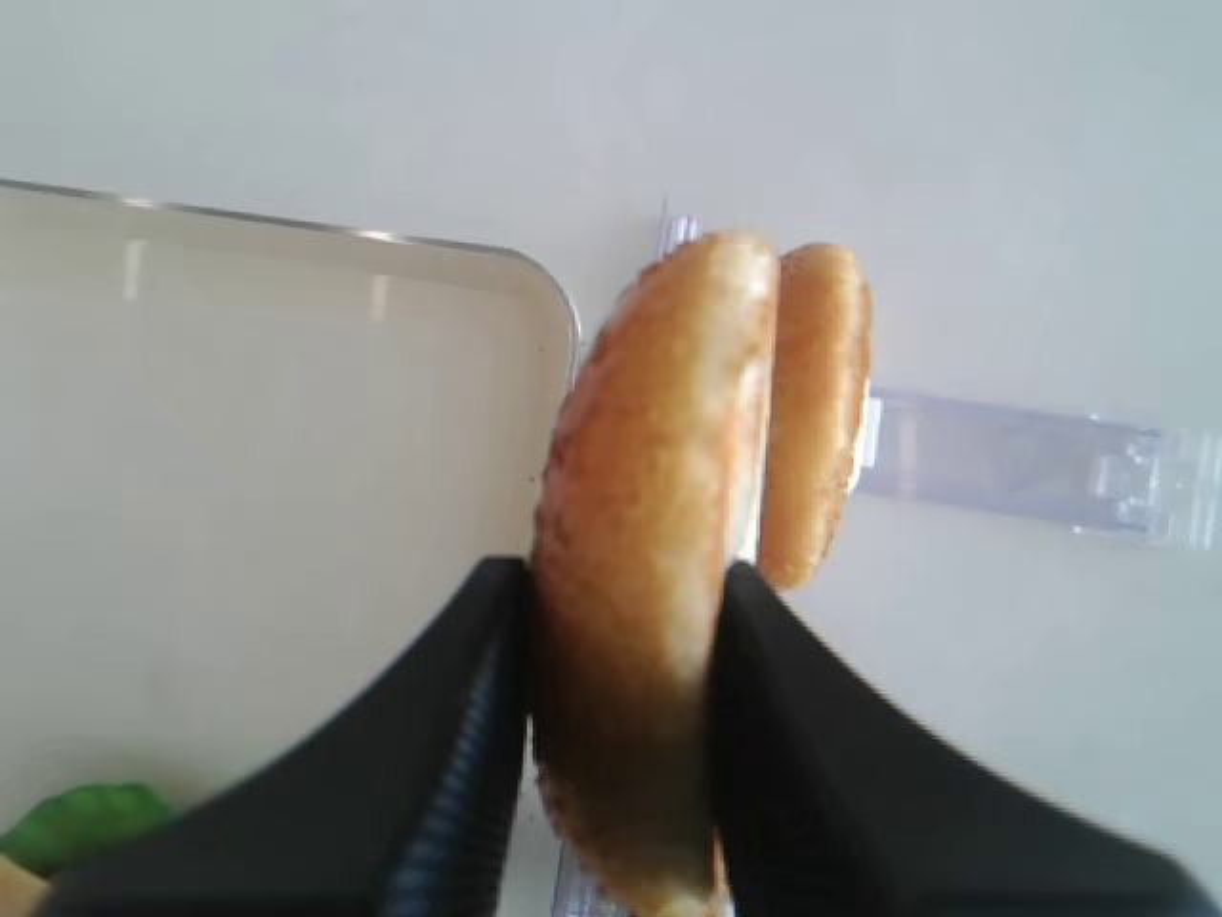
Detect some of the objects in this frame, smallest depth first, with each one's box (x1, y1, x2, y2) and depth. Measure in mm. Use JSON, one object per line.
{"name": "clear plastic holder", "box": [552, 214, 1222, 917], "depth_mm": 290}
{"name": "green vegetable", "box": [0, 783, 174, 877], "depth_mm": 301}
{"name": "beige tray", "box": [0, 187, 579, 827], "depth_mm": 316}

